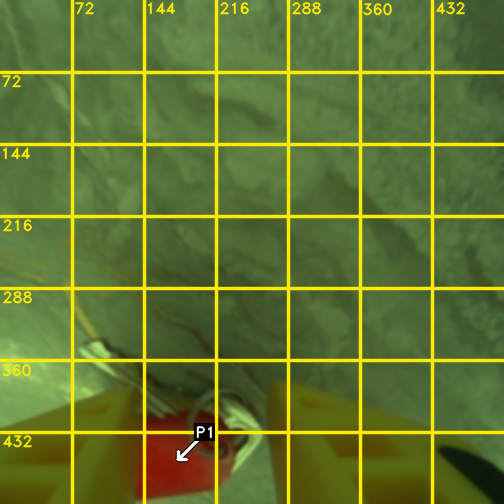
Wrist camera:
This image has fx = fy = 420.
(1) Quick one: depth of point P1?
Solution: 4.2 inches
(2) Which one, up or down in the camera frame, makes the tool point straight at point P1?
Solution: down
